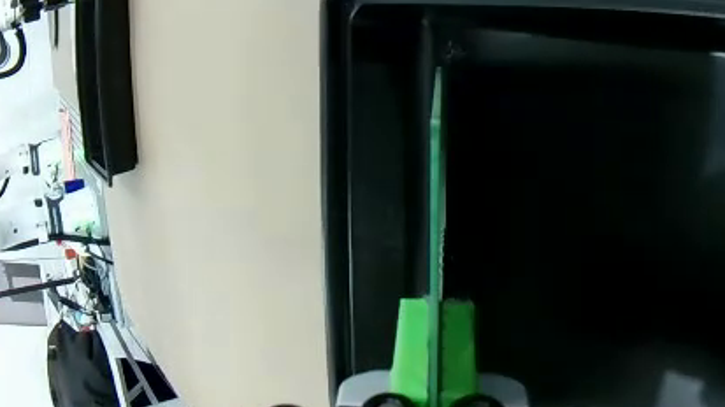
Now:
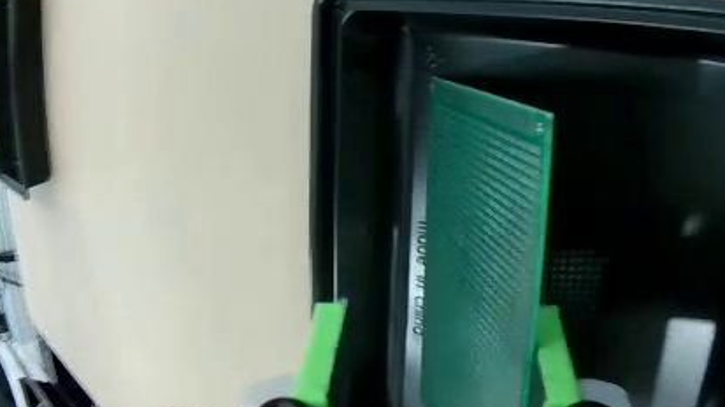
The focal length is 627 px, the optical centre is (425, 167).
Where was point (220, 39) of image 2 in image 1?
[271, 33]
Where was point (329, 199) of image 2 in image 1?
[342, 201]
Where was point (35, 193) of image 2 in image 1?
[121, 181]
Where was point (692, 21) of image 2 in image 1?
[700, 4]
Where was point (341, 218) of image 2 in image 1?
[355, 222]
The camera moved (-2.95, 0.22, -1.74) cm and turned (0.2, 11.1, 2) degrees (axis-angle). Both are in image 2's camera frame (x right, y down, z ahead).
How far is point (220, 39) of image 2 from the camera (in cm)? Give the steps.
Match in image 1: (271, 33)
Lens distortion: too large to triangulate
Depth by eye ≈ 27.3 cm
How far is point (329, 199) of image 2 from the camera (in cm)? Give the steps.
Match in image 1: (342, 201)
Lens distortion: small
Corrected for the turn = (342, 201) rotated by (-0.2, -11.1, -2) degrees = (215, 210)
Disparity in x = 215 − 329 = -114 px
Pixels from centre = 215 − 425 = -210 px
Depth = (focal length × move right − pixels from centre × move ahead) ÷ disparity = (627 × (-2.95) − (-210) × (-1.74)) ÷ (-114) = (-1849.65 − 365.4) ÷ (-114) = -2215.05 ÷ (-114) = 19.4 cm
